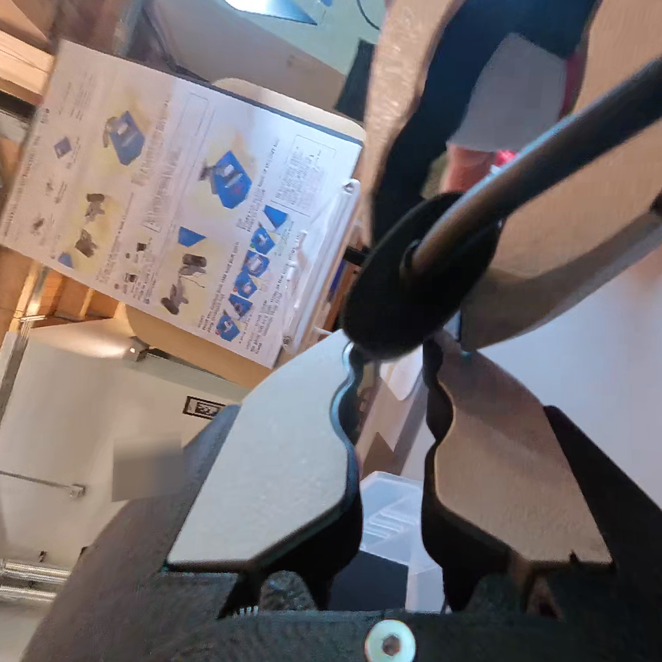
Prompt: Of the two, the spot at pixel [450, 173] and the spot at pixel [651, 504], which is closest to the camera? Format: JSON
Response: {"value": "spot at pixel [651, 504]"}

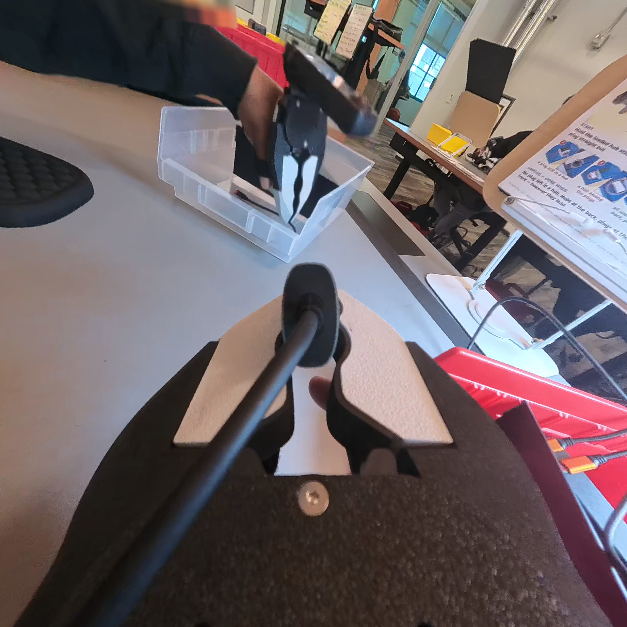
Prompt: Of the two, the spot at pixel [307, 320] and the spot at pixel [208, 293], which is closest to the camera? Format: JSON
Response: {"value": "spot at pixel [307, 320]"}

